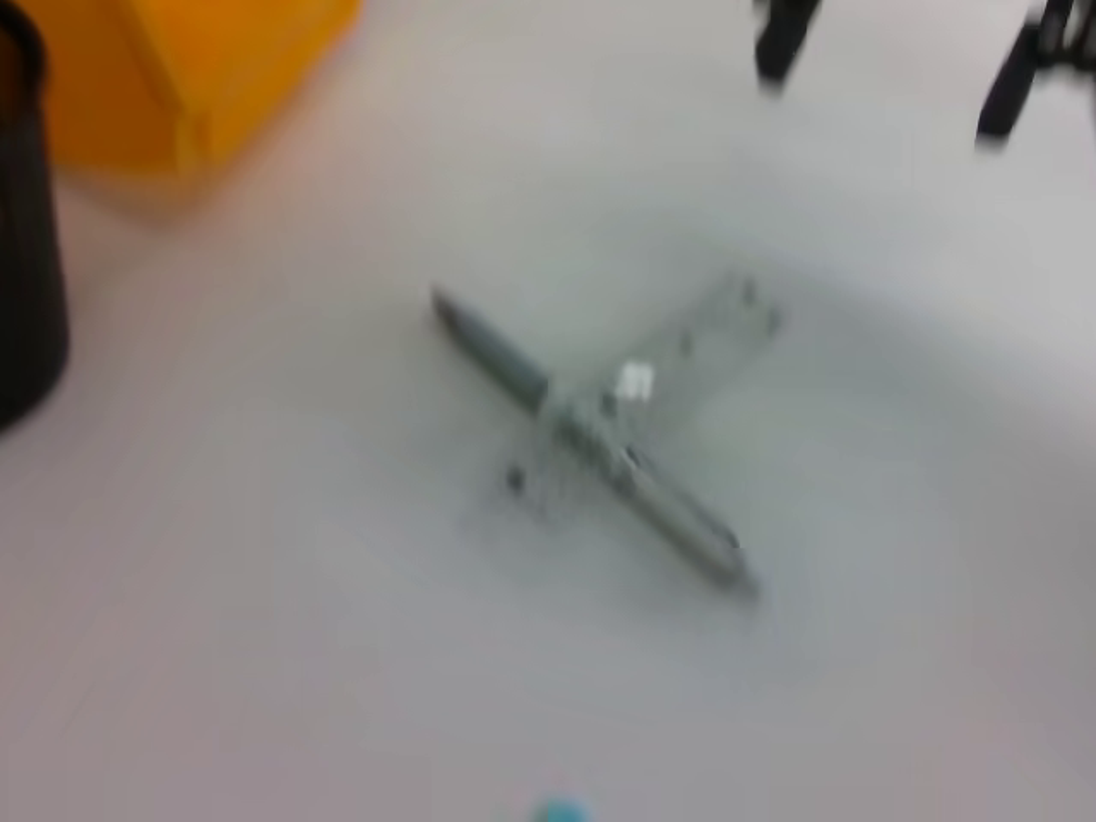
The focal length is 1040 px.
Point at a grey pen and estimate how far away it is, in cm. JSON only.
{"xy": [584, 428], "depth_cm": 33.1}
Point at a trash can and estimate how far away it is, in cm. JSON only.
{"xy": [31, 283], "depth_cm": 26.8}
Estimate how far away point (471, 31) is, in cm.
45.7
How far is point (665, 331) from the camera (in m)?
0.376
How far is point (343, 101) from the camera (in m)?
0.408
